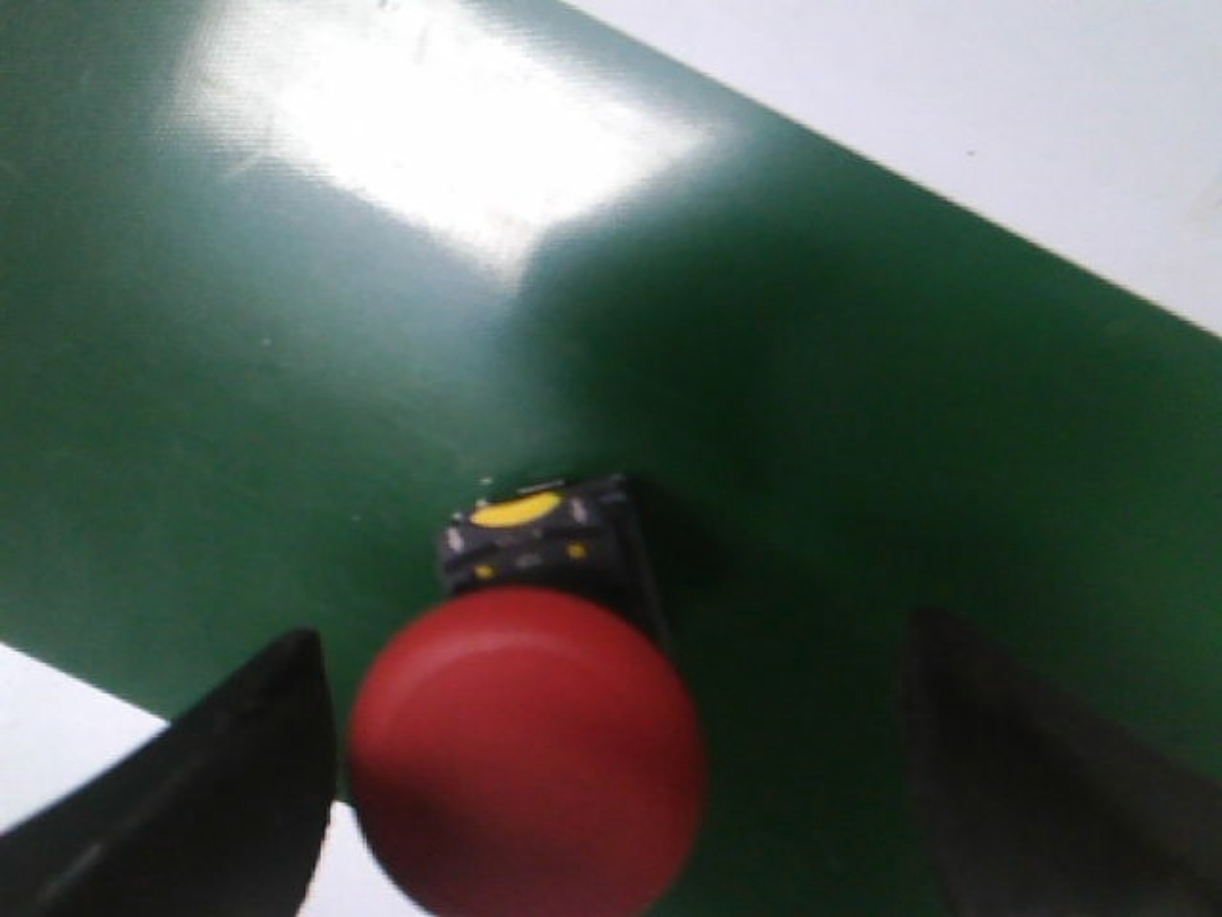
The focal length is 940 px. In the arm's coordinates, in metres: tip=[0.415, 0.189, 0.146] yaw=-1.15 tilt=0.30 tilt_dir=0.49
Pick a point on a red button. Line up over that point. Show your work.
Red button: at (527, 749)
Where the gripper would land: (628, 694)
Offset right in the image ≈ -0.010 m
Offset up in the image ≈ 0.001 m
Image right, in the arm's axes = (cos(yaw), sin(yaw)) = (cos(-1.15), sin(-1.15)) = (0.408, -0.913)
Image up, in the arm's axes = (-sin(yaw), cos(yaw)) = (0.913, 0.408)
Move = offset right × image right + offset up × image up = -0.010 × (0.408, -0.913) + 0.001 × (0.913, 0.408) = (-0.003, 0.010) m
New position = tip + move = (0.415, 0.189) + (-0.003, 0.010) = (0.412, 0.199) m
Distance to move = √((-0.003)² + 0.010²) = 0.010 m
Lined up before the move (within 0.02 m)? 0.010 < 0.02, so yes
